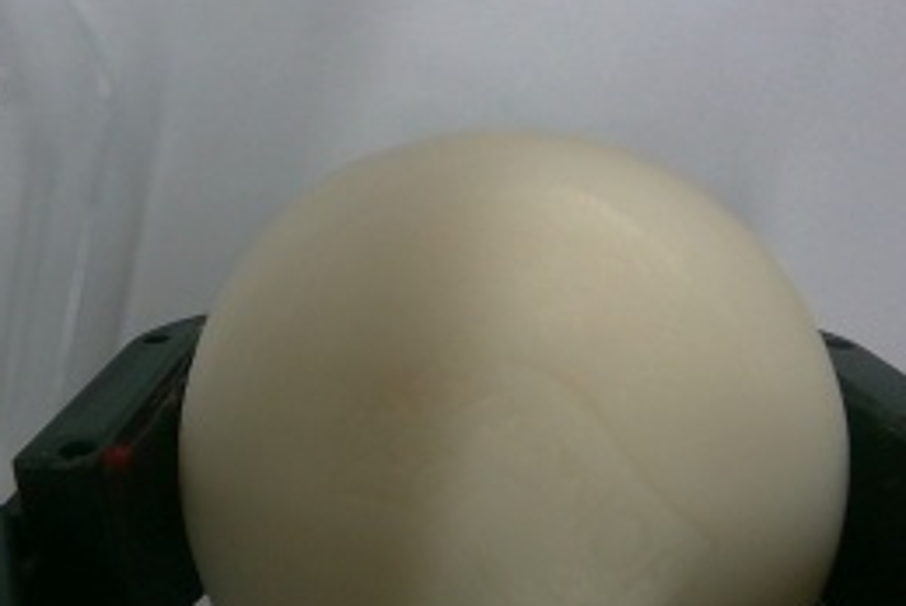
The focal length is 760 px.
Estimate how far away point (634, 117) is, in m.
0.115
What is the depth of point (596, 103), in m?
0.115
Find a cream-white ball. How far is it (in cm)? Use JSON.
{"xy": [515, 460], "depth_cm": 6.7}
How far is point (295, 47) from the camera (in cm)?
11.4
